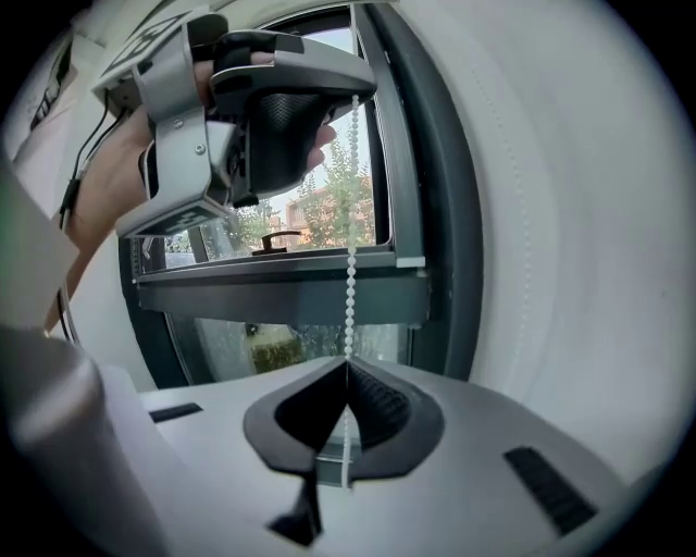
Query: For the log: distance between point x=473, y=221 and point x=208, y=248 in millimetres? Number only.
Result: 730
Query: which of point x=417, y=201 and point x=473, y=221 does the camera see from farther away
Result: point x=417, y=201
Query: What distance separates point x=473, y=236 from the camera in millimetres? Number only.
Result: 126
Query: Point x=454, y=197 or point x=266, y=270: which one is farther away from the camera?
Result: point x=266, y=270
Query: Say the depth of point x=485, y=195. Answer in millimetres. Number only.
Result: 119
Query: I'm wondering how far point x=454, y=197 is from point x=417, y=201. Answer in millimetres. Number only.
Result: 43
